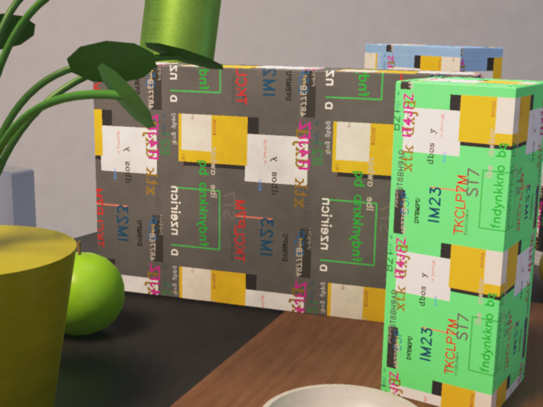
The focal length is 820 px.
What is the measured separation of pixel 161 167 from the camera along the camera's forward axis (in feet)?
2.231

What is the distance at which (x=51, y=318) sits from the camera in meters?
0.454

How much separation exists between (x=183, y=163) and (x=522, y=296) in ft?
0.961

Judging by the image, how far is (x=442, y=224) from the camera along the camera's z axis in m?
0.483

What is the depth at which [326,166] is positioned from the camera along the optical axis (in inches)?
25.09

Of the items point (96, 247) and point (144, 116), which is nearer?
point (144, 116)

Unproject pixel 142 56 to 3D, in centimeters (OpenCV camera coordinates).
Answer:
(-7.2, -8.1, 45.5)

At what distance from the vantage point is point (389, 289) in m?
0.509

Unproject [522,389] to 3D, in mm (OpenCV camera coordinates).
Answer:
(163, 121, 533)

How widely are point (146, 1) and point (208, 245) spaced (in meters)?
0.325

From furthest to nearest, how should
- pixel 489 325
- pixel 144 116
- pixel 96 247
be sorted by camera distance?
pixel 96 247 > pixel 489 325 > pixel 144 116

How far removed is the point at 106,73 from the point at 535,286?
0.535 meters

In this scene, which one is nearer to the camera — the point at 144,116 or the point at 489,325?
the point at 144,116

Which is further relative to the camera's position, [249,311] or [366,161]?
[249,311]

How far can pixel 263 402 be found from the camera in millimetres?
507

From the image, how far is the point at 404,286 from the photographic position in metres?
0.503

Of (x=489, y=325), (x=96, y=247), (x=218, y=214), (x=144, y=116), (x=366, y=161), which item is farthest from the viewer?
(x=96, y=247)

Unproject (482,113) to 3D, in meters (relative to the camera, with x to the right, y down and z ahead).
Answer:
(0.118, -0.050, 0.459)

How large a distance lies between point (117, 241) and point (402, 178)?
0.999ft

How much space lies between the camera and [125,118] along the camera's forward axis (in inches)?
26.81

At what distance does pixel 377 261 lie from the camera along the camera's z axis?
640 millimetres

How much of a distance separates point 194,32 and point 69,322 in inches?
14.92

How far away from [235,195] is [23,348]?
0.855 ft
